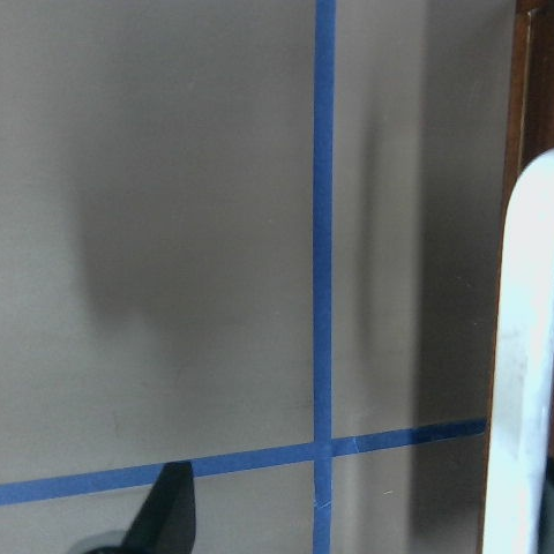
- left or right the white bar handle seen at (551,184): right
